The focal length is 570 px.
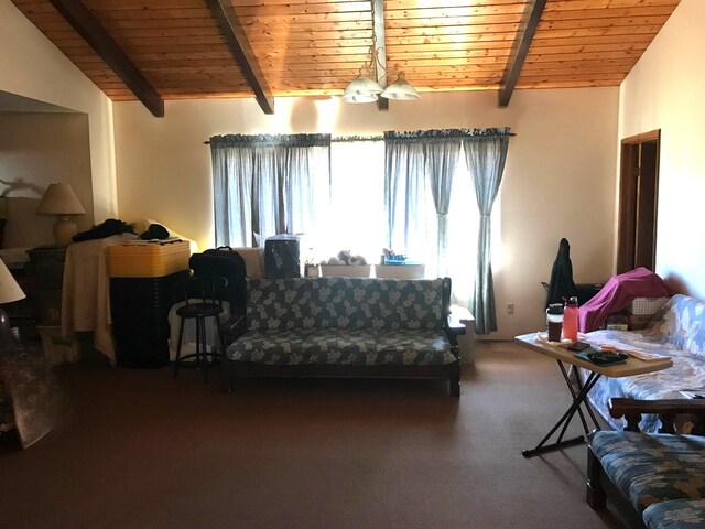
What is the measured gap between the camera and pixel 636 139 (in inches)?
197

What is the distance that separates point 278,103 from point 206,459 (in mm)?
3705

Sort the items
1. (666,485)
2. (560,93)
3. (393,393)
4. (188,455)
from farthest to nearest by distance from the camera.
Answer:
(560,93) → (393,393) → (188,455) → (666,485)

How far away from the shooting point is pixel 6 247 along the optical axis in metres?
5.54

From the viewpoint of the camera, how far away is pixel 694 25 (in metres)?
4.01

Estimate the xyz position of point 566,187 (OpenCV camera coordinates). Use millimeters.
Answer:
(2092, -748, 5520)

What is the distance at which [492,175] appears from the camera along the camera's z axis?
548cm

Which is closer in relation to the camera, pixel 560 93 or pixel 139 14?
pixel 139 14

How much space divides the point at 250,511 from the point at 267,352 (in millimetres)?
1618

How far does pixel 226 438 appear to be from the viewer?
3486 mm

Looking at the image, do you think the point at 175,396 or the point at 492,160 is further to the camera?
the point at 492,160

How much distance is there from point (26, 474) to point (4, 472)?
0.15 meters

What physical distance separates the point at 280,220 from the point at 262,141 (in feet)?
2.65

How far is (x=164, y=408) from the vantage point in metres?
4.00

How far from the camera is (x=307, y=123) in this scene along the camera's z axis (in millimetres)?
5684

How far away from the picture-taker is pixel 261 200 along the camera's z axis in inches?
224

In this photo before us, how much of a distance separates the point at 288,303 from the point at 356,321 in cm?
59

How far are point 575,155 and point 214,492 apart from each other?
14.7ft

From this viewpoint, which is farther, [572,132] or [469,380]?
[572,132]

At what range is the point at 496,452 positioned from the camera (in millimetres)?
3230

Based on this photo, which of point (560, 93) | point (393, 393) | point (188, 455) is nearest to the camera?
point (188, 455)

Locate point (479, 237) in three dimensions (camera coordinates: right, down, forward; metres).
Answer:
(1.24, -0.26, 5.51)

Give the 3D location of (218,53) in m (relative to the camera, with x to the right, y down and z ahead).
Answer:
(-1.19, -1.87, 5.01)
